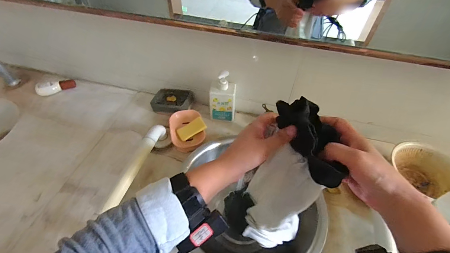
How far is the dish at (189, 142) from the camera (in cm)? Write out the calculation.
Edge pixels: (187, 109), (187, 152)
Physical size ~ 13.4 cm
Apparent size = 152 - 109 = 43 px
Focal length ~ 230 px
Depth = focal length * physical size / apparent size = 230 * 13.4 / 43 = 71.7 cm
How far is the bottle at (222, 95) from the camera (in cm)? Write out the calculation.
Edge pixels: (224, 70), (220, 120)
Physical size ~ 15.9 cm
Apparent size = sqrt((224 - 220)**2 + (120 - 70)**2) = 50 px
Depth = focal length * physical size / apparent size = 230 * 15.9 / 50 = 73.1 cm
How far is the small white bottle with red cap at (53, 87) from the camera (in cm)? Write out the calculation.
Edge pixels: (35, 90), (76, 85)
Physical size ~ 15.4 cm
Apparent size = sqrt((76 - 35)**2 + (90 - 85)**2) = 41 px
Depth = focal length * physical size / apparent size = 230 * 15.4 / 41 = 86.4 cm
